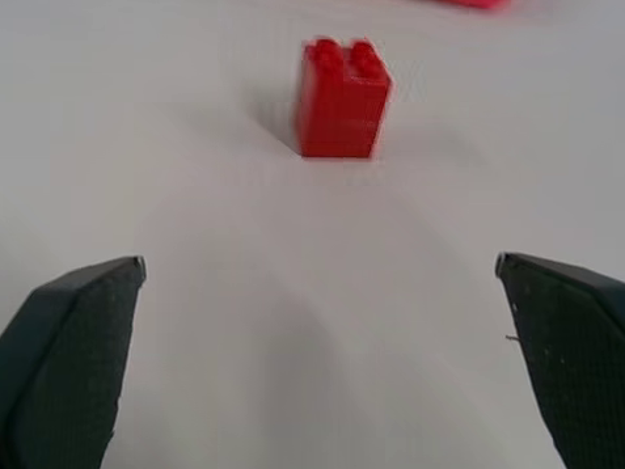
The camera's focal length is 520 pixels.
Between point [286, 157] and point [570, 328], the one that comes first in depth is point [570, 328].
Looking at point [267, 371] and point [98, 436], the camera sits closer to point [98, 436].
The range from the camera to point [325, 316] is 169 mm.
In this image, the depth of point [100, 436] is roughly 77 mm.
The real-world distance between point [570, 328] and point [98, 436] is approximately 73 mm.
